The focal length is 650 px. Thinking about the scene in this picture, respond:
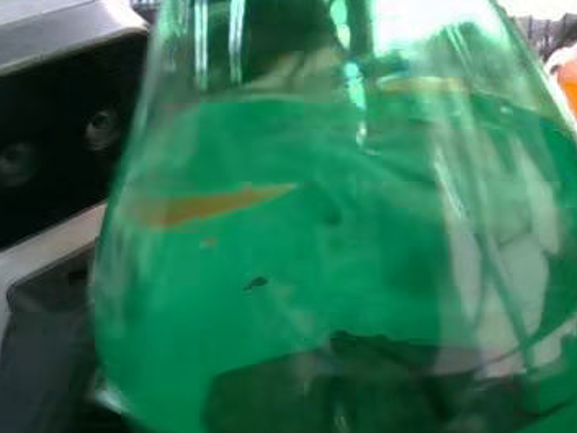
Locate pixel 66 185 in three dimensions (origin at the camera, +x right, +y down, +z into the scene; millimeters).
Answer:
(-38, -5, 111)

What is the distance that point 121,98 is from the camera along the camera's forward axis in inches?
4.52

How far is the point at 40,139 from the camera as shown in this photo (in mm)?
105

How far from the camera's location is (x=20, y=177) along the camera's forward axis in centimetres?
10.5

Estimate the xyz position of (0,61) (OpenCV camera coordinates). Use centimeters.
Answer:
(-4.2, -2.3, 9.7)

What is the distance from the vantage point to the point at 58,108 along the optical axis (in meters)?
0.105

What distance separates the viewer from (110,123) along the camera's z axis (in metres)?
0.114

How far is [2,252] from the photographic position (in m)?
0.112

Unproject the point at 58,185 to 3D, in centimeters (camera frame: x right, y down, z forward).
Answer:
(-3.9, -0.5, 11.0)

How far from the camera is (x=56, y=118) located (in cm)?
10.6

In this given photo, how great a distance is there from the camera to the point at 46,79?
0.102 m

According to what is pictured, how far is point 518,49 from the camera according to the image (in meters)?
0.068
